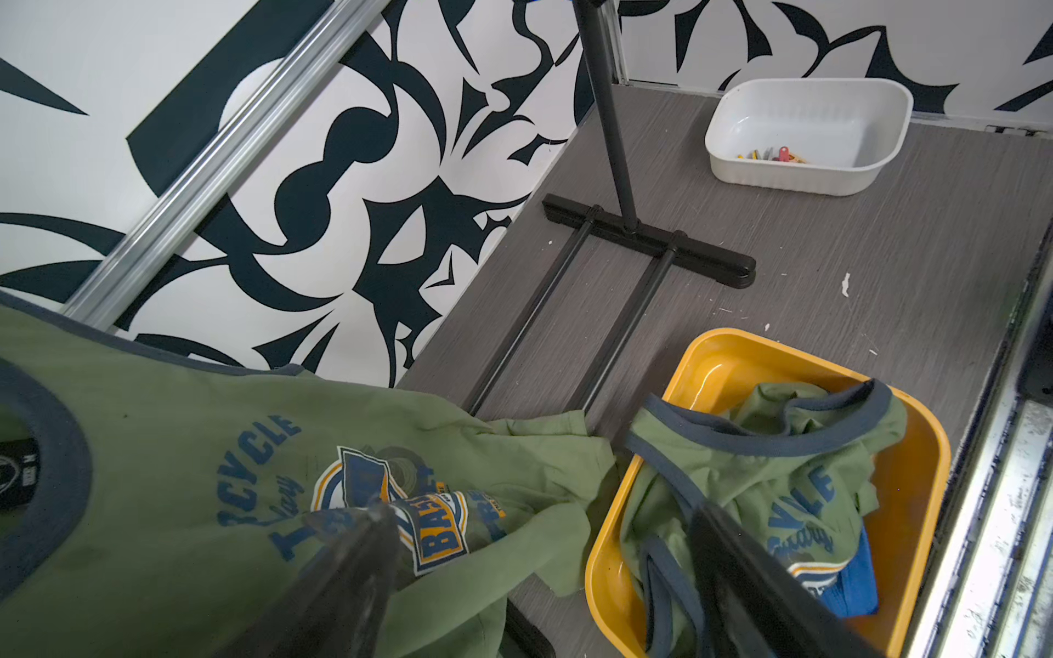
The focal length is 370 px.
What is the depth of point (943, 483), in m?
0.338
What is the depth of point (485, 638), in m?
0.271
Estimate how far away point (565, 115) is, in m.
0.802
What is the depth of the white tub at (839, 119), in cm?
60.2
